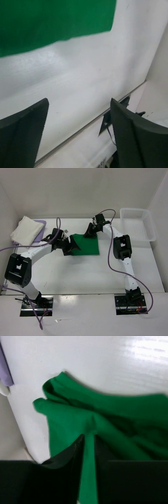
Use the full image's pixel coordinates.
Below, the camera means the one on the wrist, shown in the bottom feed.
Query: I need the distance between the fingertips and the lavender t-shirt located at [1, 364]. [centimeters]
Result: About 35.6 centimeters
Query: The green t-shirt located at [126, 430], left of the hand or right of it?
Result: Right
Query: Can you tell how far the green t-shirt located at [126, 430] is from the camera? [centimeters]
Result: About 12.8 centimeters
